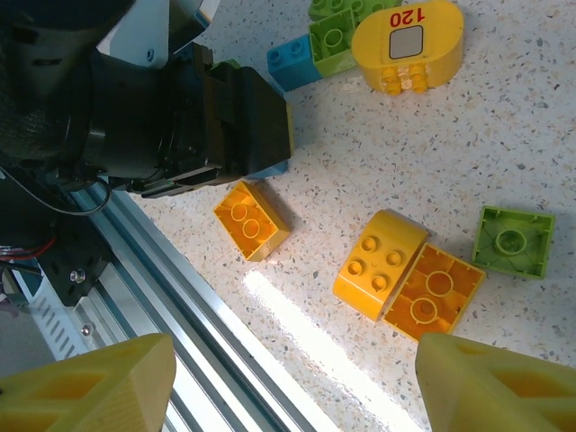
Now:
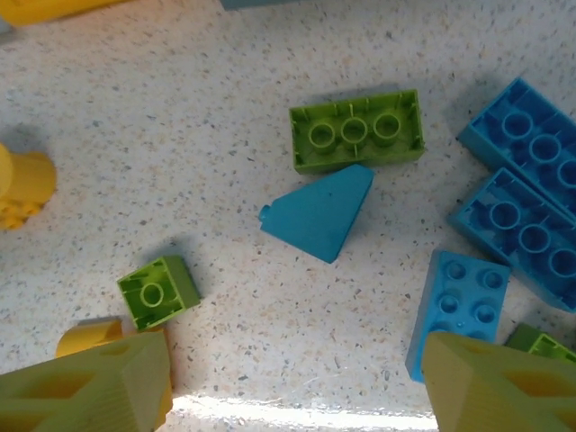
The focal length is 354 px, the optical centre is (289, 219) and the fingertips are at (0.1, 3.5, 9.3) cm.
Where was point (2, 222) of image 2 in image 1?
[392, 84]
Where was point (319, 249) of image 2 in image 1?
out of view
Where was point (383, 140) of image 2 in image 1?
out of view
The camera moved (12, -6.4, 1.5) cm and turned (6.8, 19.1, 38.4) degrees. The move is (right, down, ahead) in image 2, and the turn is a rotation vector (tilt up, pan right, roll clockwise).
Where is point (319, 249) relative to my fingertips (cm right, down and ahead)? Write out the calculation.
Same point in image 1: out of view, so can't triangulate
Depth by eye ≈ 16.5 cm
Right of the camera = (x − centre x) × depth ÷ focal length = (319 − 289) × 16.5 ÷ 354 = 1.4 cm
Down from the camera = (y − centre y) × depth ÷ focal length = (249 − 219) × 16.5 ÷ 354 = 1.4 cm
From the fingertips = (right, down, depth) − fingertips = (1.4, 1.4, 16.5) − (0.1, 3.5, 9.3) = (1.3, -2.1, 7.2) cm
Is that point where the fingertips would close? no
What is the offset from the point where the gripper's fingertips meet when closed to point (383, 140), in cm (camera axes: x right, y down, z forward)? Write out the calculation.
Same point in image 1: out of view, so can't triangulate
Depth by eye ≈ 17.5 cm
Right of the camera = (x − centre x) × depth ÷ focal length = (383 − 289) × 17.5 ÷ 354 = 4.6 cm
Down from the camera = (y − centre y) × depth ÷ focal length = (140 − 219) × 17.5 ÷ 354 = -3.9 cm
From the fingertips = (right, down, depth) − fingertips = (4.6, -3.9, 17.5) − (0.1, 3.5, 9.3) = (4.5, -7.4, 8.2) cm
Is that point where the fingertips would close? no
